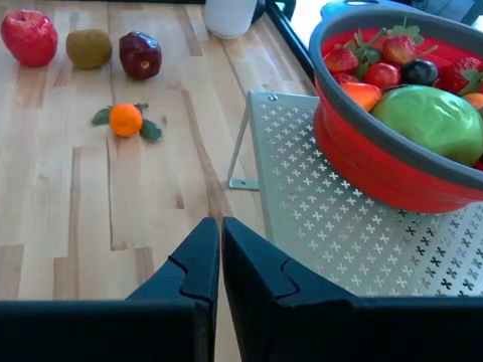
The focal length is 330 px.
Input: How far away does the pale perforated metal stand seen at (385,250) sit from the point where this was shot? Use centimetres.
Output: 22.5 cm
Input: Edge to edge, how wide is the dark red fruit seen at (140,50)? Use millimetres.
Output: 62 mm
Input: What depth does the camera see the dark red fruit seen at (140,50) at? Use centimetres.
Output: 48.5 cm
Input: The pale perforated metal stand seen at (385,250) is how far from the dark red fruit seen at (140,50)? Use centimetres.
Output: 41.3 cm
